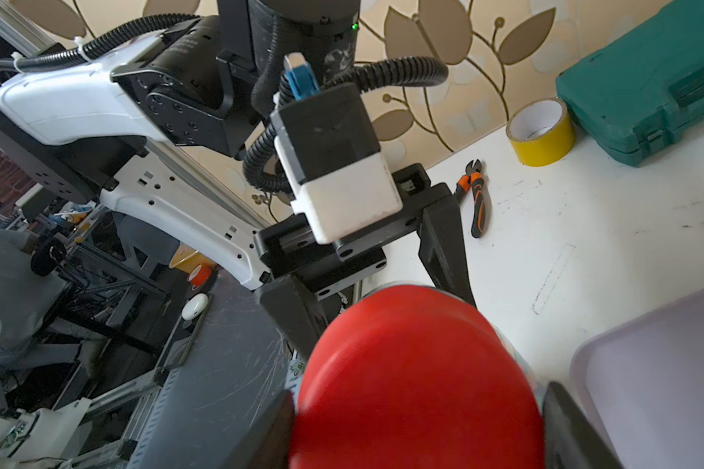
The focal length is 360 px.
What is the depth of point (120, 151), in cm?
39.3
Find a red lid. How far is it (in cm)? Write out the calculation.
Position in the image: (419, 436)
Endpoints: (298, 409), (537, 409)
Size in pixels = 537 - 298 = 239 px
Actual size ≈ 5.5 cm
Depth = focal length · actual size / size in pixels = 360 · 5.5 / 239 = 8.3 cm
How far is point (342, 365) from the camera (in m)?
0.080
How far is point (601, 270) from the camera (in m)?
0.382
